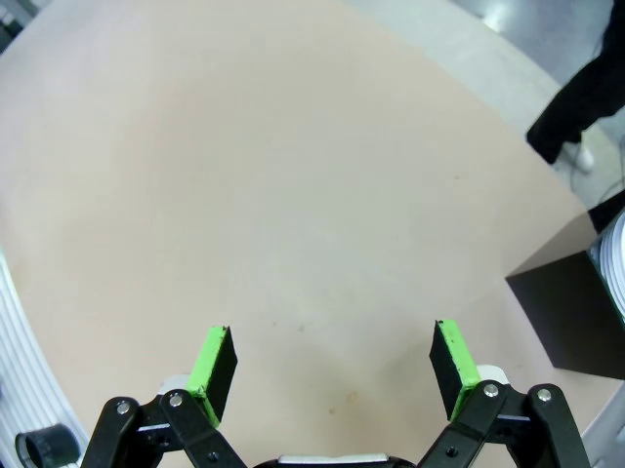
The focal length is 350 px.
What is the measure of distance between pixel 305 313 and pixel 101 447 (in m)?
0.25

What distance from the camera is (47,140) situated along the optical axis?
0.41 metres

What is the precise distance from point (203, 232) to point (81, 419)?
277 millimetres

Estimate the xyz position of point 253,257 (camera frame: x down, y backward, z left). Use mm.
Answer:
(16, -336, 57)

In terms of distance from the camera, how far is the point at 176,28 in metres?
0.42

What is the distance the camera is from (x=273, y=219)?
34.2 centimetres

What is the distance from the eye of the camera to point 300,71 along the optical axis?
0.38 meters

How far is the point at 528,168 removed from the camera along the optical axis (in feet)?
1.05

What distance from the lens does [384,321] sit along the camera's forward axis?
310 mm

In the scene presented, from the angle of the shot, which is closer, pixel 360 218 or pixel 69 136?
pixel 360 218

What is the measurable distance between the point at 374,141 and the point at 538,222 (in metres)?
0.19

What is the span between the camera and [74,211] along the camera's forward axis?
0.38 metres

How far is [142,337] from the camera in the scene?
33.3 cm

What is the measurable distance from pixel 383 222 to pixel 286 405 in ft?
0.63

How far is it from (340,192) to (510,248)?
6.92 inches

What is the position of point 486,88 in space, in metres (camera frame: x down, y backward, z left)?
(-0.633, -1.259, -0.721)

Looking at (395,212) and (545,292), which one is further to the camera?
(395,212)

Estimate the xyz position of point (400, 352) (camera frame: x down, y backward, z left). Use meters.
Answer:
(0.100, -0.302, -0.079)

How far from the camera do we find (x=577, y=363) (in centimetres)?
23.1

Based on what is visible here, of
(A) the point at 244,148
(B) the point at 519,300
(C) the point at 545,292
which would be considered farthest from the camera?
(A) the point at 244,148

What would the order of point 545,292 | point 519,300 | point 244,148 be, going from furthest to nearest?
1. point 244,148
2. point 519,300
3. point 545,292

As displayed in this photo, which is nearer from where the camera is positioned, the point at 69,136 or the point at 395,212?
the point at 395,212

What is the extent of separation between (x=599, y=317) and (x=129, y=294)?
1.386 feet
